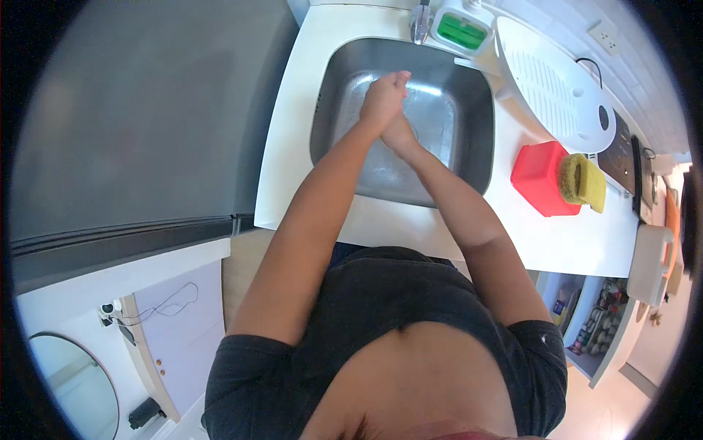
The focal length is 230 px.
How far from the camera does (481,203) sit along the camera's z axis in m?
0.303

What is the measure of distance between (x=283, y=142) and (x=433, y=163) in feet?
0.947

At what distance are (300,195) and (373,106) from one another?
7.04 inches

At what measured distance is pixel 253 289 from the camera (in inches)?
8.24

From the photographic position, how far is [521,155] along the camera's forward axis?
14.75 inches

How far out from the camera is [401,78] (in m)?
0.309

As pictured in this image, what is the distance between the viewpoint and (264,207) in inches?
16.94

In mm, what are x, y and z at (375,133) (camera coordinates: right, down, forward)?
(34, -136, 322)

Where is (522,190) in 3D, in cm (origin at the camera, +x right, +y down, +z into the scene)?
(36.2, -7.1, 38.0)

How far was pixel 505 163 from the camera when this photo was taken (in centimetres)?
38.4

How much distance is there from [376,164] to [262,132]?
1.087ft

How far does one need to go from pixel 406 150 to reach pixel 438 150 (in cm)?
30.3

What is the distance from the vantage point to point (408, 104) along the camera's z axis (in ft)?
1.929

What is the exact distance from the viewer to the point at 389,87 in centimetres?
31.2

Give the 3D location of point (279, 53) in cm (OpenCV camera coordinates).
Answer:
(-17.3, -39.2, 39.2)

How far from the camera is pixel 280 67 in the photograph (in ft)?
1.308

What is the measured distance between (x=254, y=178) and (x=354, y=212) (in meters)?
0.218
